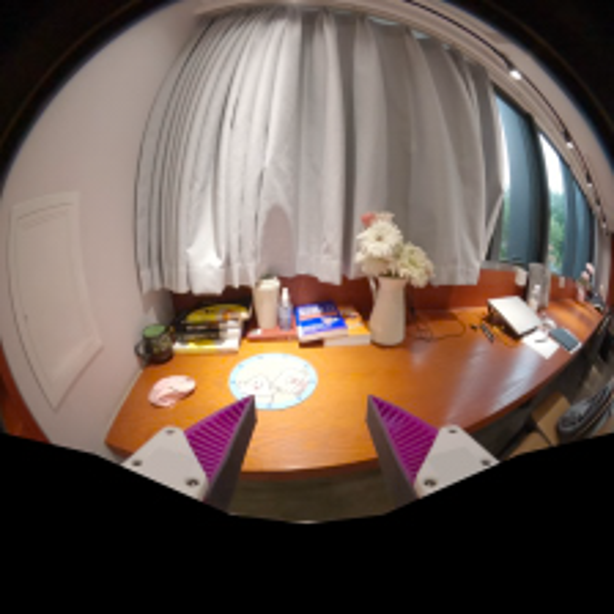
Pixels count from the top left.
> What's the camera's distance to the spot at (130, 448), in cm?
around 31.9 centimeters
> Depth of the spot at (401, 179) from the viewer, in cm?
around 72.4 centimeters
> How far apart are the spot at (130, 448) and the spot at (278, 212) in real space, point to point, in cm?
around 70.0 centimeters
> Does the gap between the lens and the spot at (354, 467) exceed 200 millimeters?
yes
